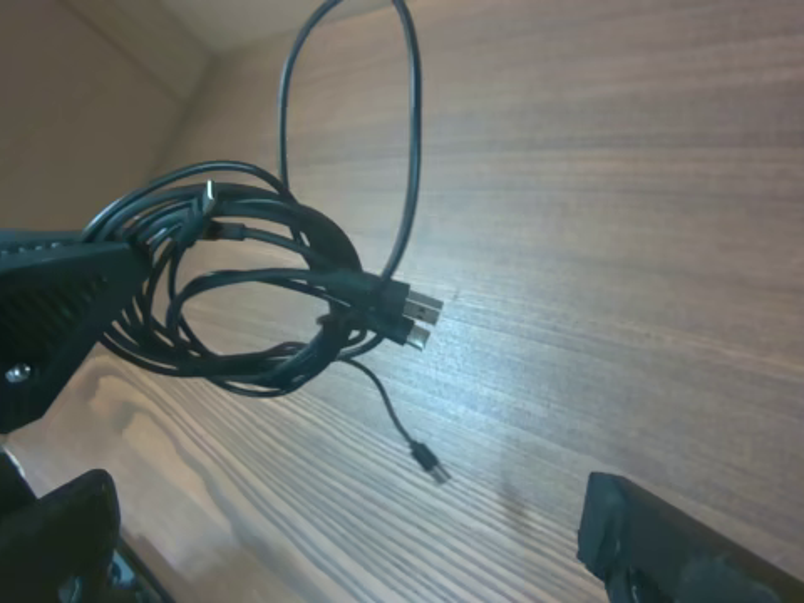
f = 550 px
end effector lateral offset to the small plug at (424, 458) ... 4.9 centimeters to the right
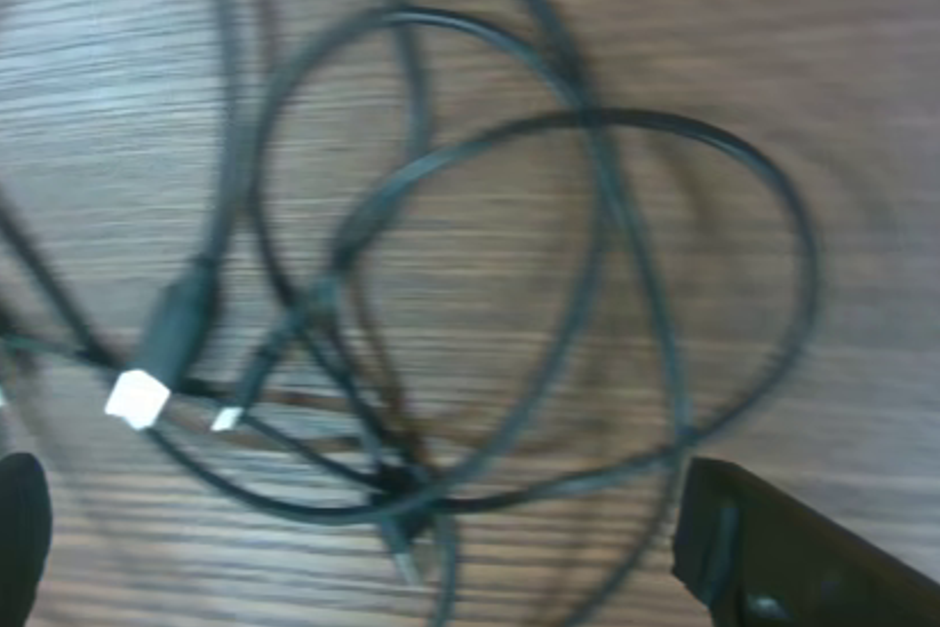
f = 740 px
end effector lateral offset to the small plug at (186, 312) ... 4.9 centimeters to the left
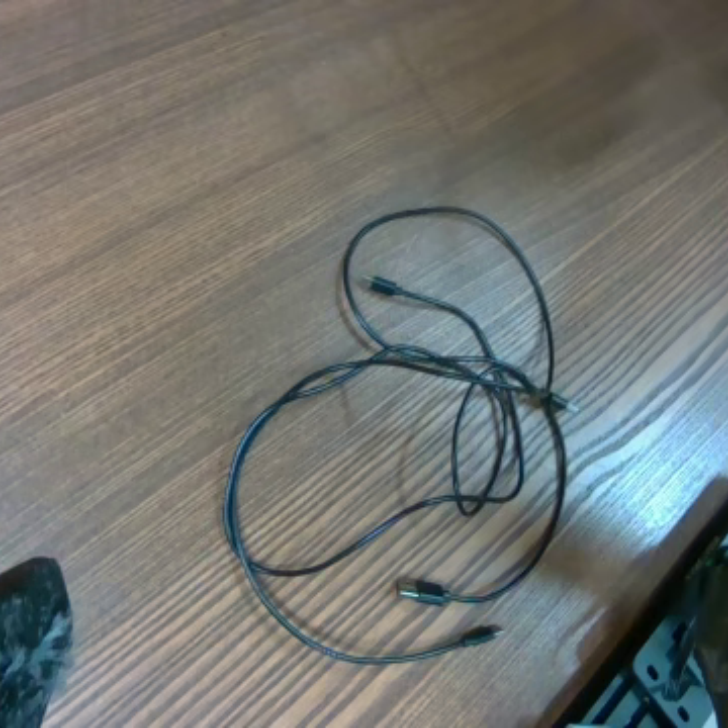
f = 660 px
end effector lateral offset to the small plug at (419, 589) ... 1.7 centimeters to the right
